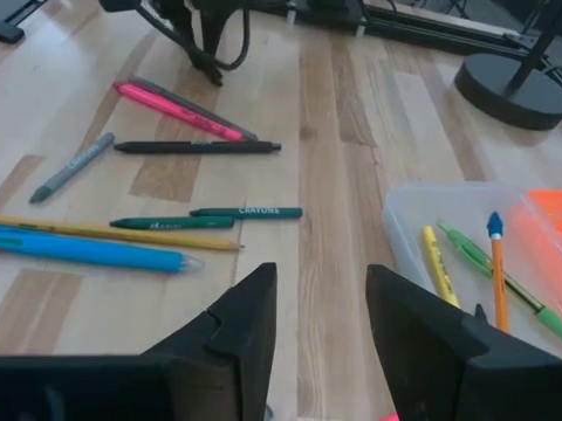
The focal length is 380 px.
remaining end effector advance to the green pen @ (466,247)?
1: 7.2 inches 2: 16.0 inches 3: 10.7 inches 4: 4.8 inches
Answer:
1
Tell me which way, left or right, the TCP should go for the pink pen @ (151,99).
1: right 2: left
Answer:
2
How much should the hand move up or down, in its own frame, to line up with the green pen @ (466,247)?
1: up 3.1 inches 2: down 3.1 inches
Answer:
2
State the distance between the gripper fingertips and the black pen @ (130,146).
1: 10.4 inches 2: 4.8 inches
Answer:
1
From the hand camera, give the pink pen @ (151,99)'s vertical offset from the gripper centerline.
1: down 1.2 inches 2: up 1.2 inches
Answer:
2
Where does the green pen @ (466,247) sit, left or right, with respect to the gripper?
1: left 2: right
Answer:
2
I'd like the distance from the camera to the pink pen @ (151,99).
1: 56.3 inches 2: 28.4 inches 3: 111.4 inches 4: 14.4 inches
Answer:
4
